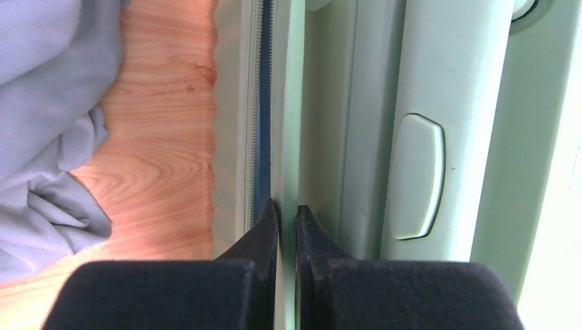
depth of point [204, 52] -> Estimated at 0.266 m.
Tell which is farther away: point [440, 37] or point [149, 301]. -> The farther one is point [440, 37].
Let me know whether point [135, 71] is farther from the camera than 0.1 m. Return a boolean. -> True
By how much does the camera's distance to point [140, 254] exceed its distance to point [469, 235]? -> Roughly 0.162 m farther from the camera.
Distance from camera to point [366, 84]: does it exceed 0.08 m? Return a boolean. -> True
